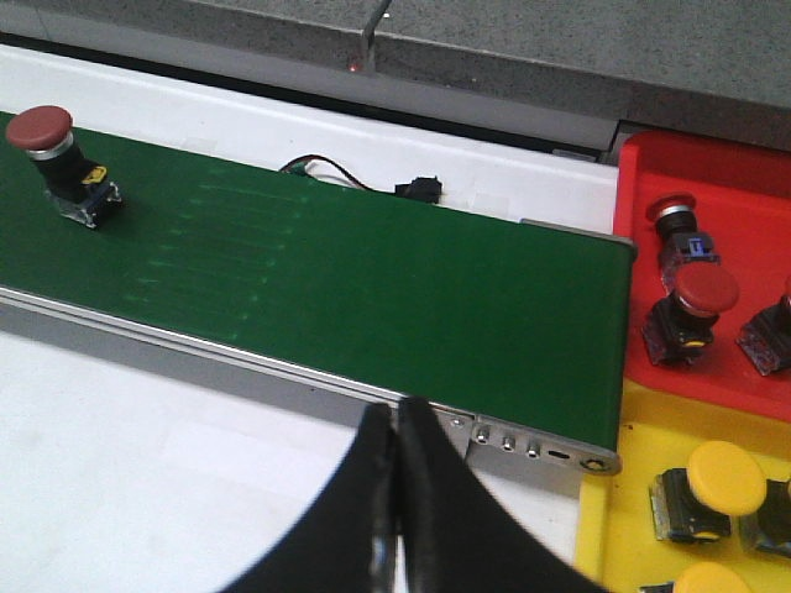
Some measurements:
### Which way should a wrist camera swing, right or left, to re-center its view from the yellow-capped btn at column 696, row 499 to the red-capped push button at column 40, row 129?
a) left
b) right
a) left

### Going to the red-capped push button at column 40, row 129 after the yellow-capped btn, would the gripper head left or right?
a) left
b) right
a) left

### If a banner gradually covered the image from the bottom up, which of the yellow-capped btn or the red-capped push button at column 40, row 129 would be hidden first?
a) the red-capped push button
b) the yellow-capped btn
b) the yellow-capped btn

